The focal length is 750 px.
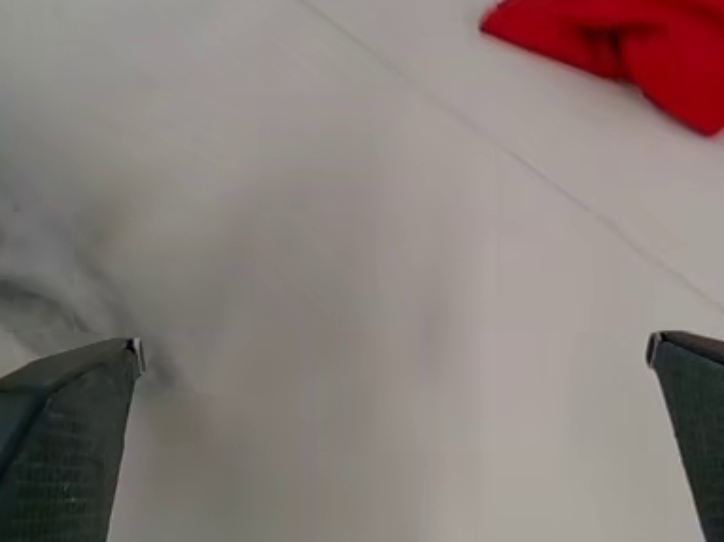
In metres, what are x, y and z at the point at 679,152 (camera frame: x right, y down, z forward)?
(0.160, -0.060, 0.377)

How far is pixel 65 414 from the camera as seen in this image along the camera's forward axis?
0.08 m

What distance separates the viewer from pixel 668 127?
0.39 meters

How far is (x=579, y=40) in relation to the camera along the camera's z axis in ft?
1.29

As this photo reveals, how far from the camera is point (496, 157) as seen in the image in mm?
364

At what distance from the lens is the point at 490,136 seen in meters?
0.37

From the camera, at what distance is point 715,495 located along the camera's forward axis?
8.5 cm

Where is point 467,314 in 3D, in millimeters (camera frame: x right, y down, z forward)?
(41, 17, 289)

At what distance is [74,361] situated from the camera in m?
0.09

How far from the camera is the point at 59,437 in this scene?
75mm

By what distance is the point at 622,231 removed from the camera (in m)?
0.33

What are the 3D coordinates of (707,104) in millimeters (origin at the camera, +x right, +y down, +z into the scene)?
(168, -81, 364)
